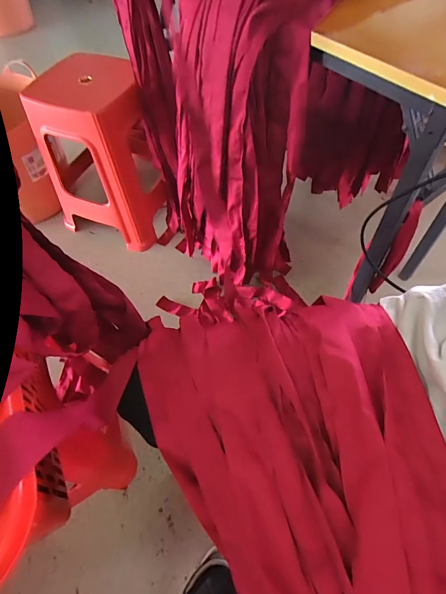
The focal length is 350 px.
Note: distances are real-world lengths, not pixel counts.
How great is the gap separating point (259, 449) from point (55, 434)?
0.194 m

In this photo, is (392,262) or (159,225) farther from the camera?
(159,225)

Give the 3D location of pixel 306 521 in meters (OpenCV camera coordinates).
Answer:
(0.075, 0.204, 0.315)

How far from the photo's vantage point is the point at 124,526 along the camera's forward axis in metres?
0.812

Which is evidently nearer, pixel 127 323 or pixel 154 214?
pixel 127 323

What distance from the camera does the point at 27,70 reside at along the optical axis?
113.0cm

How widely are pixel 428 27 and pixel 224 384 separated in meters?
0.824

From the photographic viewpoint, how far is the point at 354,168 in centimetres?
106.9

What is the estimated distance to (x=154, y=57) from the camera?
0.856 m

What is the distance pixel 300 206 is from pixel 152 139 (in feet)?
1.825

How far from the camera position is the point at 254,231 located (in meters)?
0.950

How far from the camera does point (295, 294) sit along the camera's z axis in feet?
3.703

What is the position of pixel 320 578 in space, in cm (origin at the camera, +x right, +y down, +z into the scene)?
(8.2, 23.7, 29.4)

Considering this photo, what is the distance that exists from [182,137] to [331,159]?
48.7 centimetres

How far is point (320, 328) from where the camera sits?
15.89 inches

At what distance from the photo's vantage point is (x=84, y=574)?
765 mm

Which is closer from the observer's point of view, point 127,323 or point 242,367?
point 242,367

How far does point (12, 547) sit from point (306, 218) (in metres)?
1.211

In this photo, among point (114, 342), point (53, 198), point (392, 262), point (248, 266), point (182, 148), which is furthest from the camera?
point (53, 198)

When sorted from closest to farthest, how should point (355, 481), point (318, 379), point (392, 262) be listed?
point (355, 481)
point (318, 379)
point (392, 262)

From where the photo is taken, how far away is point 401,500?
29.7cm

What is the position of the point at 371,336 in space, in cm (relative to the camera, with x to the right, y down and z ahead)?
(16.8, 4.5, 39.4)

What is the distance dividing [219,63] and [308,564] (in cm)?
78.4
